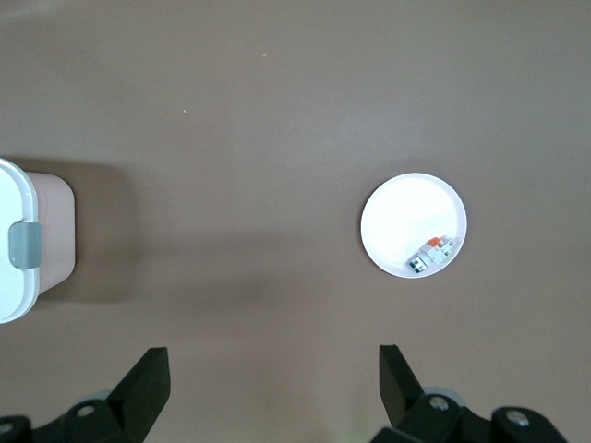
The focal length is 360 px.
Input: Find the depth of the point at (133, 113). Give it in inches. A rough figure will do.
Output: 24 inches
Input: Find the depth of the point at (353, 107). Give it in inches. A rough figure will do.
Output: 24 inches
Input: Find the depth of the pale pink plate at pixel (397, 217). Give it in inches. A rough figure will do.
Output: 25 inches
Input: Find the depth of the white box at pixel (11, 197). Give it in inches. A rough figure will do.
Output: 19 inches
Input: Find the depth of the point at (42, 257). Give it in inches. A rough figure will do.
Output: 20 inches
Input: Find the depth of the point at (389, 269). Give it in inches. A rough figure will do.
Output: 25 inches
